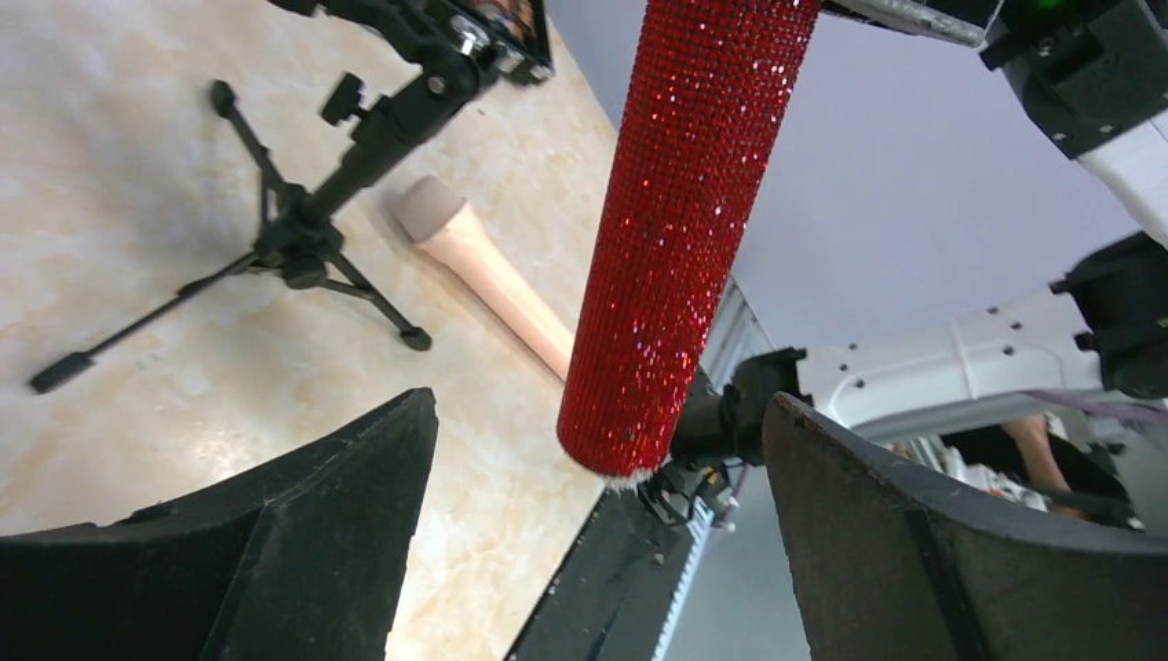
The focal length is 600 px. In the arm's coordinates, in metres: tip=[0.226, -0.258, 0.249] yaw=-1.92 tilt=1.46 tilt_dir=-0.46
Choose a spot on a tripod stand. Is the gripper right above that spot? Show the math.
Tripod stand: pixel (298, 244)
Where the gripper would land: (248, 543)
Error right in the picture ≈ -0.037 m (measured in the arm's xy plane; from this camera angle, the point appears right of the landing spot)
Error up in the picture ≈ 0.128 m
Picture right, in the arm's axes = (cos(yaw), sin(yaw)) = (cos(-1.92), sin(-1.92)) = (-0.342, -0.940)
Picture up, in the arm's axes = (-sin(yaw), cos(yaw)) = (0.940, -0.342)
Move = error right * picture right + error up * picture up = -0.037 * (-0.342, -0.940) + 0.128 * (0.940, -0.342) = (0.133, -0.009) m
Goal = tip + move = (0.226, -0.258) + (0.133, -0.009) = (0.359, -0.267) m
Distance to move = sqrt(0.133^2 + (-0.009)^2) = 0.133 m
Lined up (within 0.02 m)? 0.133 >= 0.02, so no
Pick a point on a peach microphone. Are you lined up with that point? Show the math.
Peach microphone: pixel (435, 216)
Where the gripper would land: (248, 543)
Error right in the picture ≈ 0.045 m
Error up in the picture ≈ 0.215 m
Picture right, in the arm's axes = (cos(yaw), sin(yaw)) = (cos(-1.92), sin(-1.92)) = (-0.342, -0.940)
Picture up, in the arm's axes = (-sin(yaw), cos(yaw)) = (0.940, -0.342)
Move = error right * picture right + error up * picture up = 0.045 * (-0.342, -0.940) + 0.215 * (0.940, -0.342) = (0.187, -0.116) m
Goal = tip + move = (0.226, -0.258) + (0.187, -0.116) = (0.413, -0.374) m
Distance to move = sqrt(0.187^2 + (-0.116)^2) = 0.220 m
Lined up (within 0.02 m)? 0.220 >= 0.02, so no
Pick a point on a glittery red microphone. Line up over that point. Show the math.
Glittery red microphone: pixel (723, 47)
Where the gripper would land: (248, 543)
Error right in the picture ≈ -0.024 m (measured in the arm's xy plane; from this camera angle, the point appears right of the landing spot)
Error up in the picture ≈ 0.055 m
Picture right, in the arm's axes = (cos(yaw), sin(yaw)) = (cos(-1.92), sin(-1.92)) = (-0.342, -0.940)
Picture up, in the arm's axes = (-sin(yaw), cos(yaw)) = (0.940, -0.342)
Move = error right * picture right + error up * picture up = -0.024 * (-0.342, -0.940) + 0.055 * (0.940, -0.342) = (0.060, 0.004) m
Goal = tip + move = (0.226, -0.258) + (0.060, 0.004) = (0.286, -0.254) m
Distance to move = sqrt(0.060^2 + 0.004^2) = 0.060 m
Already lined up (within 0.02 m)? 0.060 >= 0.02, so no
